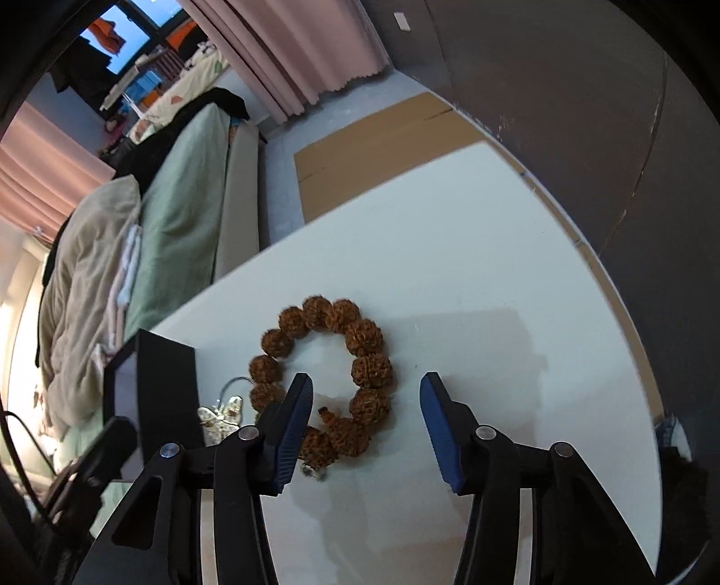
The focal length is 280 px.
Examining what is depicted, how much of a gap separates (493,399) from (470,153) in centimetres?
14.9

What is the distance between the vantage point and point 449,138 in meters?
0.728

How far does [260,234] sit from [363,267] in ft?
2.796

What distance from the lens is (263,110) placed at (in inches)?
42.24

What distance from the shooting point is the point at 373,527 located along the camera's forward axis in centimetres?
10.5

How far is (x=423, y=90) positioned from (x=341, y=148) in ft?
1.541

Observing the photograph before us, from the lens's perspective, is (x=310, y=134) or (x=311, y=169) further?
(x=310, y=134)

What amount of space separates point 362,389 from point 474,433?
0.058 metres

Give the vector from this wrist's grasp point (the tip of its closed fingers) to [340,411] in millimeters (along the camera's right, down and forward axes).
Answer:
(-13, 15, 4)

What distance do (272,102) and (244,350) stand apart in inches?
53.89

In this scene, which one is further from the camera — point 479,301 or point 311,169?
point 311,169

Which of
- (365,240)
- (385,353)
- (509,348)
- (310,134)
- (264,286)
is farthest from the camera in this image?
(310,134)

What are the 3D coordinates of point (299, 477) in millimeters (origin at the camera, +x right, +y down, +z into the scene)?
(-36, 92, 129)

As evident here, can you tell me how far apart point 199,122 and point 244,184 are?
299 mm

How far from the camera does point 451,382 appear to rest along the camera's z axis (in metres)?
0.117

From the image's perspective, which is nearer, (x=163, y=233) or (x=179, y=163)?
(x=163, y=233)

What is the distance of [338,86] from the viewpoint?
1.055m

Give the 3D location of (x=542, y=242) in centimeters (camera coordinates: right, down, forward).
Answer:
(9.0, -3.4, 11.6)

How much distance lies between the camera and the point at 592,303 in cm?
9.7

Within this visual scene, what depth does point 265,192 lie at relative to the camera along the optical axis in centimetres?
100.6

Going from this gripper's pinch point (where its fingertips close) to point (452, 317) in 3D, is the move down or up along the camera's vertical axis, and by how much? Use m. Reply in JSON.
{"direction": "up", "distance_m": 0.033}

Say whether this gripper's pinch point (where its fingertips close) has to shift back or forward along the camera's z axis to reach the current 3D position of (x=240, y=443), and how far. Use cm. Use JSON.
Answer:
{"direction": "back", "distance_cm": 6.1}

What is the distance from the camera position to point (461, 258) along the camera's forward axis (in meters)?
0.134

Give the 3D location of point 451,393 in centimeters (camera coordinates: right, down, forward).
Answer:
(3.9, 3.7, 11.5)

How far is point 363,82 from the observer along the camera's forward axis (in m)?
1.105

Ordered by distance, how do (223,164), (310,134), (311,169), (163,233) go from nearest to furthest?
(163,233) → (223,164) → (311,169) → (310,134)

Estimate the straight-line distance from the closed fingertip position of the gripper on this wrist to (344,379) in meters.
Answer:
0.015
